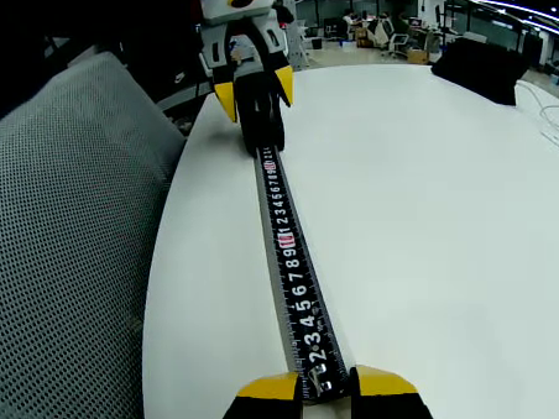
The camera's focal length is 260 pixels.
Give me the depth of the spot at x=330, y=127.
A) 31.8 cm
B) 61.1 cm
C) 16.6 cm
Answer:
A) 31.8 cm
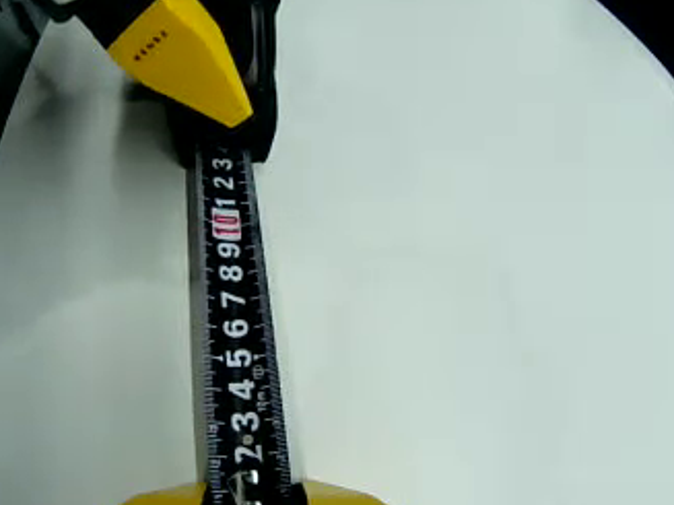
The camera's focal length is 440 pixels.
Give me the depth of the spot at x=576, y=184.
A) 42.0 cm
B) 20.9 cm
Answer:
B) 20.9 cm
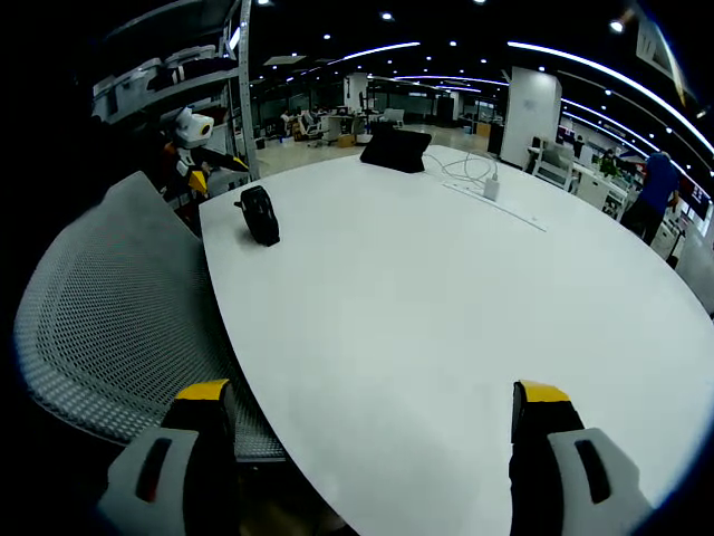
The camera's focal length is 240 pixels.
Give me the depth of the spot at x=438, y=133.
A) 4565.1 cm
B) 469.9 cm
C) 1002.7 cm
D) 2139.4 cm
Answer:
B) 469.9 cm
